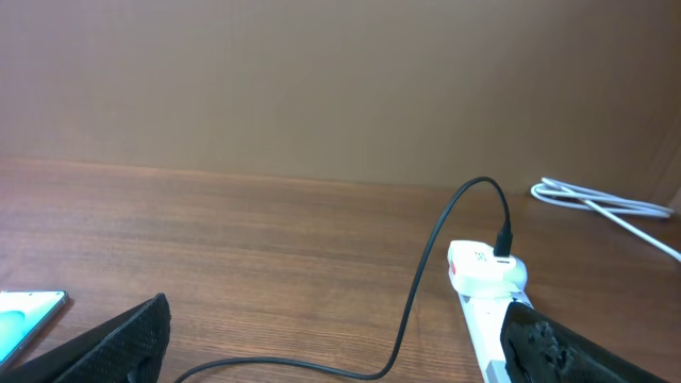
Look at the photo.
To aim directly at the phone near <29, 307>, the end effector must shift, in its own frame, down.
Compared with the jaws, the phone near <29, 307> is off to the left.
